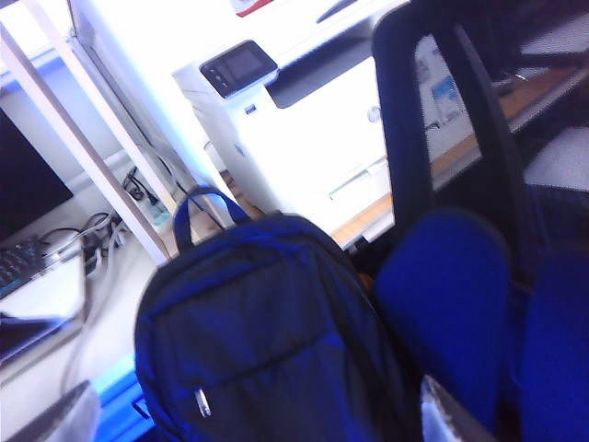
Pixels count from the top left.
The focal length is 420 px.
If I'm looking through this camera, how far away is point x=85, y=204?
41.6 inches
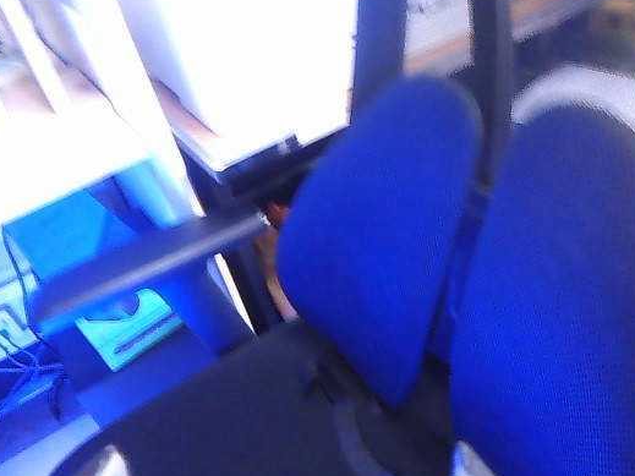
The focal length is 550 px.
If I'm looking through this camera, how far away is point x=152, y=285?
23.6 inches
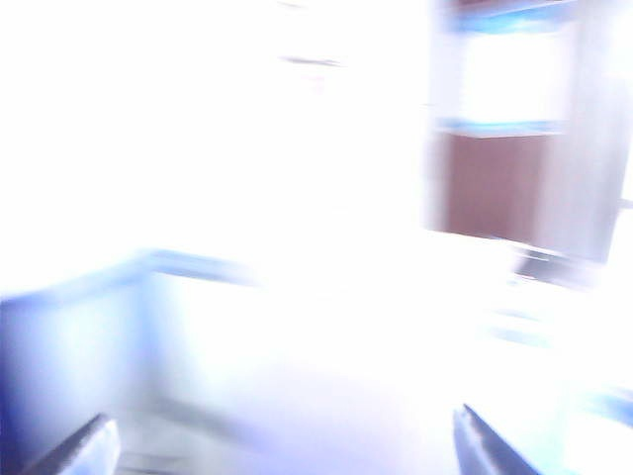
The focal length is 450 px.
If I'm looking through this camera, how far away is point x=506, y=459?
3.0 inches
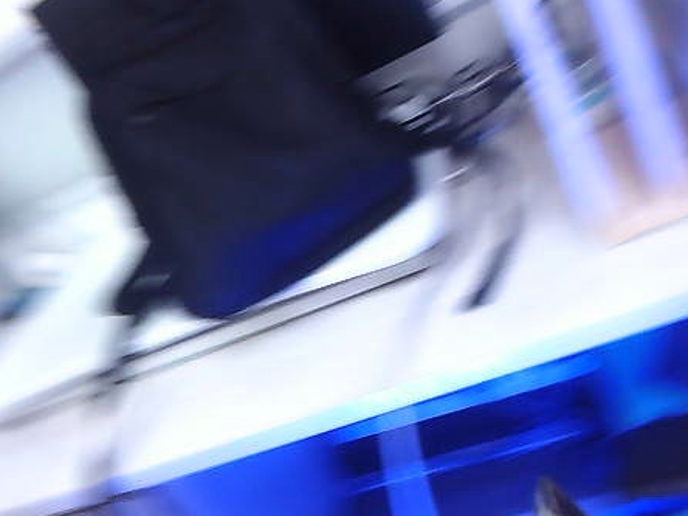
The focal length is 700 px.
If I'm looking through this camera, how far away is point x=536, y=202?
30.1 inches
